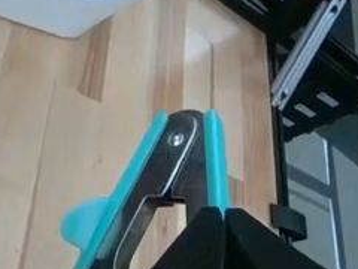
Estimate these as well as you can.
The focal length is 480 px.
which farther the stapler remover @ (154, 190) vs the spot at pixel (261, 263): the stapler remover @ (154, 190)
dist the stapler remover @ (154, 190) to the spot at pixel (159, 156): 0.4 in
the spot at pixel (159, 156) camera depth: 5.4 in
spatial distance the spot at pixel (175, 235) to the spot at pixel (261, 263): 13.5 in
